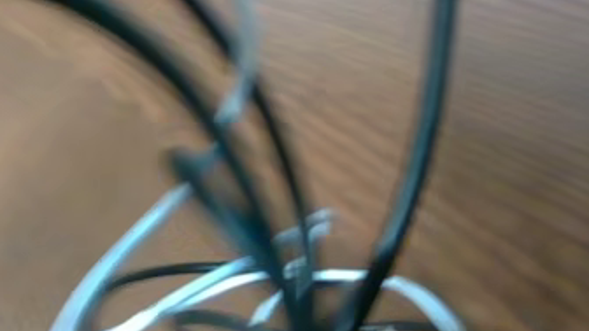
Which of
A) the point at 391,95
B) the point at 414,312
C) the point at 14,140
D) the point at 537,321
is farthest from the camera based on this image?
the point at 14,140

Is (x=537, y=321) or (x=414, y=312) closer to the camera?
(x=537, y=321)

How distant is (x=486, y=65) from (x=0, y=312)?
13.90 inches

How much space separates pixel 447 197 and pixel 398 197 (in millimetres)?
25

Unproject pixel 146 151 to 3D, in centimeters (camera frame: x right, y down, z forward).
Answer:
(-11.1, -1.0, 42.4)

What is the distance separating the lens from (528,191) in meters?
0.286

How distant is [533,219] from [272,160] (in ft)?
0.523

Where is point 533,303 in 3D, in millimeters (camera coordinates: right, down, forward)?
(104, 61, 249)

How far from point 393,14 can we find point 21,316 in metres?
0.330

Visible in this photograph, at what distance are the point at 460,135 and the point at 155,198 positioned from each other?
201mm

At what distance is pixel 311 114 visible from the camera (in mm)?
383

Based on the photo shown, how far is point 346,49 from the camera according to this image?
0.414m

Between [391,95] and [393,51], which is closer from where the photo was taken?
[391,95]

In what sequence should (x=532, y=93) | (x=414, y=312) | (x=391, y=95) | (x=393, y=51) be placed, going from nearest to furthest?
(x=414, y=312), (x=532, y=93), (x=391, y=95), (x=393, y=51)

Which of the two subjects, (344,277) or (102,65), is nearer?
(344,277)

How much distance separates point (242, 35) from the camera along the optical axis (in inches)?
18.82

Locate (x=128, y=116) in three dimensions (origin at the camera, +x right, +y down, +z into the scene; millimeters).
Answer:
(-136, -40, 464)

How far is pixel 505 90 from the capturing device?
1.097ft

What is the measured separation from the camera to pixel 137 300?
33.2 cm

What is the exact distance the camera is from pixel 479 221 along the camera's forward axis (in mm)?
285

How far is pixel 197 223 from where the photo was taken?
35.5 centimetres

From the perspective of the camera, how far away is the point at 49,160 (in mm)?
466

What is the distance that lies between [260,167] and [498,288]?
0.549 feet
